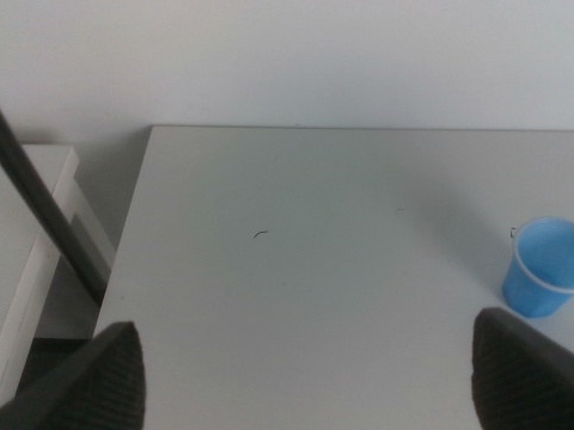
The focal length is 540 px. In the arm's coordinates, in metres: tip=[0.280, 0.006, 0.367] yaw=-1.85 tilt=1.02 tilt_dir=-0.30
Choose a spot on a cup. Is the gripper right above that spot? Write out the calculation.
Cup: pixel (554, 265)
Spot straight below the gripper: below the image
Gap right in the image ≈ 0.231 m
Gap up in the image ≈ 0.204 m
Image right, in the arm's axes = (cos(yaw), sin(yaw)) = (cos(-1.85), sin(-1.85)) = (-0.276, -0.961)
Image up, in the arm's axes = (-sin(yaw), cos(yaw)) = (0.961, -0.276)
Move = gap right · image right + gap up · image up = 0.231 · (-0.276, -0.961) + 0.204 · (0.961, -0.276) = (0.132, -0.278) m
Goal = tip + move = (0.280, 0.006) + (0.132, -0.278) = (0.412, -0.272) m
Length of the move = √(0.132² + (-0.278)²) = 0.308 m
Lined up (within 0.02 m)? 0.308 ≥ 0.02, so no
